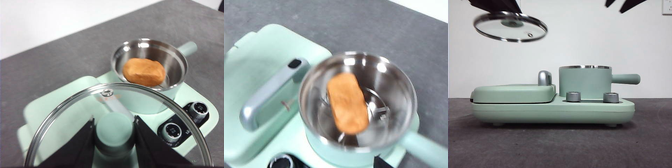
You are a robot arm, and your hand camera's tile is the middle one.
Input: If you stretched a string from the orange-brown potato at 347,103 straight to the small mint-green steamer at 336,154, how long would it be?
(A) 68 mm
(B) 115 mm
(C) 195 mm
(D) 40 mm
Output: (A) 68 mm
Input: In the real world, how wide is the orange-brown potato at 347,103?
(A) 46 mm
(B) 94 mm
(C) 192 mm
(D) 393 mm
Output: (A) 46 mm
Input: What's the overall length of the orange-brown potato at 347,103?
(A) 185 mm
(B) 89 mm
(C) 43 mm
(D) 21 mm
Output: (B) 89 mm
